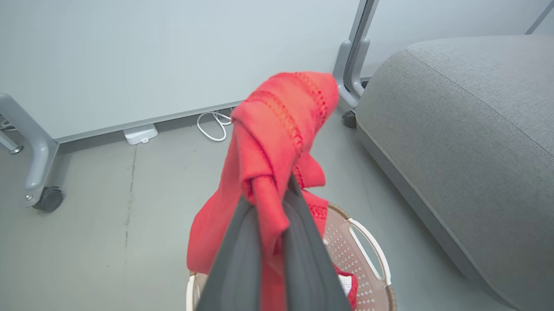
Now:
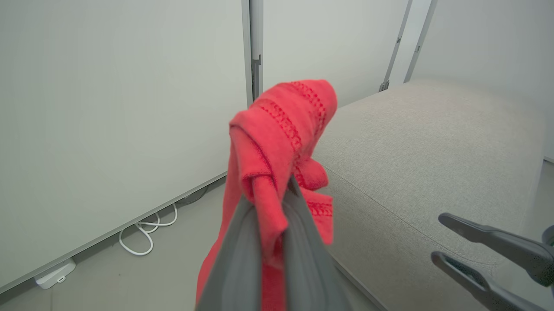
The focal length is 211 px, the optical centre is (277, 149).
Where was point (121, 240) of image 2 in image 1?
[198, 124]
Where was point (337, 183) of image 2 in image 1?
[472, 107]
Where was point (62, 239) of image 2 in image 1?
[152, 103]
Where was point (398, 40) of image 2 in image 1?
out of view
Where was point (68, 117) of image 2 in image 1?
out of view
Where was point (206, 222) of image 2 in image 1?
hidden
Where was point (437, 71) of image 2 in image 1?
out of view
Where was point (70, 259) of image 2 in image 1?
[153, 125]
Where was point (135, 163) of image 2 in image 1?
[229, 44]
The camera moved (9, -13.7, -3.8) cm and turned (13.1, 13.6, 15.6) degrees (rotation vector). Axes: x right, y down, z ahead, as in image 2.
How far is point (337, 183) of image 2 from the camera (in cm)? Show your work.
In image 1: (472, 107)
Lens distortion: too large to triangulate
Depth by eye ≈ 47.2 cm
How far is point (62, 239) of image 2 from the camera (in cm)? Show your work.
In image 1: (152, 103)
Lens distortion: too large to triangulate
Depth by eye ≈ 54.9 cm
